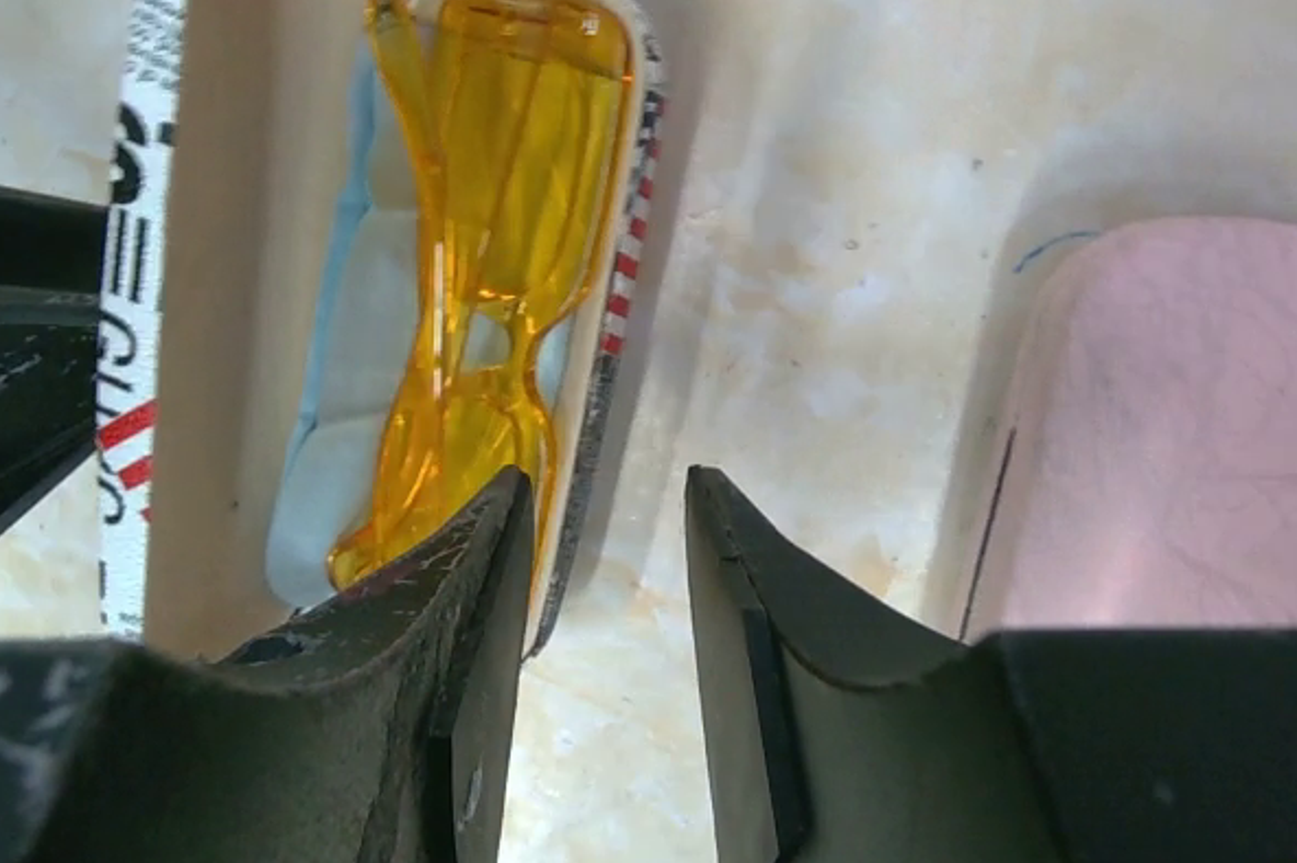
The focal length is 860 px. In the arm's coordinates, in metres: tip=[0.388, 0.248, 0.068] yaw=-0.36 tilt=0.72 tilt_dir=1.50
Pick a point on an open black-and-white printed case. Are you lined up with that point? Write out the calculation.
Open black-and-white printed case: pixel (231, 163)
Where the gripper would land if lowered straight down: (671, 413)
Error right in the picture ≈ -0.064 m
Error up in the picture ≈ 0.053 m
Picture right, in the arm's axes = (cos(yaw), sin(yaw)) = (cos(-0.36), sin(-0.36)) = (0.936, -0.352)
Picture up, in the arm's axes = (-sin(yaw), cos(yaw)) = (0.352, 0.936)
Move = error right · picture right + error up · picture up = -0.064 · (0.936, -0.352) + 0.053 · (0.352, 0.936) = (-0.041, 0.072) m
New position = tip + move = (0.388, 0.248) + (-0.041, 0.072) = (0.347, 0.320) m
Distance to move = √((-0.041)² + 0.072²) = 0.083 m
Lined up (within 0.02 m)? 0.083 ≥ 0.02, so no
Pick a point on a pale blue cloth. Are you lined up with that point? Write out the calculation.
Pale blue cloth: pixel (351, 338)
Where the gripper would land if lowered straight down: (671, 413)
Error right in the picture ≈ -0.065 m
Error up in the picture ≈ 0.018 m
Picture right, in the arm's axes = (cos(yaw), sin(yaw)) = (cos(-0.36), sin(-0.36)) = (0.936, -0.352)
Picture up, in the arm's axes = (-sin(yaw), cos(yaw)) = (0.352, 0.936)
Move = error right · picture right + error up · picture up = -0.065 · (0.936, -0.352) + 0.018 · (0.352, 0.936) = (-0.055, 0.040) m
New position = tip + move = (0.388, 0.248) + (-0.055, 0.040) = (0.333, 0.288) m
Distance to move = √((-0.055)² + 0.040²) = 0.068 m
Lined up (within 0.02 m)? 0.068 ≥ 0.02, so no
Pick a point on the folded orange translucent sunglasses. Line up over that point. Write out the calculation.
Folded orange translucent sunglasses: pixel (494, 206)
Where the gripper would land if lowered straight down: (671, 413)
Error right in the picture ≈ -0.033 m
Error up in the picture ≈ 0.046 m
Picture right, in the arm's axes = (cos(yaw), sin(yaw)) = (cos(-0.36), sin(-0.36)) = (0.936, -0.352)
Picture up, in the arm's axes = (-sin(yaw), cos(yaw)) = (0.352, 0.936)
Move = error right · picture right + error up · picture up = -0.033 · (0.936, -0.352) + 0.046 · (0.352, 0.936) = (-0.015, 0.055) m
New position = tip + move = (0.388, 0.248) + (-0.015, 0.055) = (0.373, 0.303) m
Distance to move = √((-0.015)² + 0.055²) = 0.057 m
Lined up before the move (within 0.02 m)? 0.057 ≥ 0.02, so no
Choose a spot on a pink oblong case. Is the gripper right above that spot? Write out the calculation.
Pink oblong case: pixel (1206, 428)
Where the gripper would land if lowered straight down: (671, 413)
Error right in the picture ≈ 0.094 m
Error up in the picture ≈ 0.013 m
Picture right, in the arm's axes = (cos(yaw), sin(yaw)) = (cos(-0.36), sin(-0.36)) = (0.936, -0.352)
Picture up, in the arm's axes = (-sin(yaw), cos(yaw)) = (0.352, 0.936)
Move = error right · picture right + error up · picture up = 0.094 · (0.936, -0.352) + 0.013 · (0.352, 0.936) = (0.093, -0.021) m
New position = tip + move = (0.388, 0.248) + (0.093, -0.021) = (0.481, 0.227) m
Distance to move = √(0.093² + (-0.021)²) = 0.095 m
Lined up (within 0.02 m)? 0.095 ≥ 0.02, so no
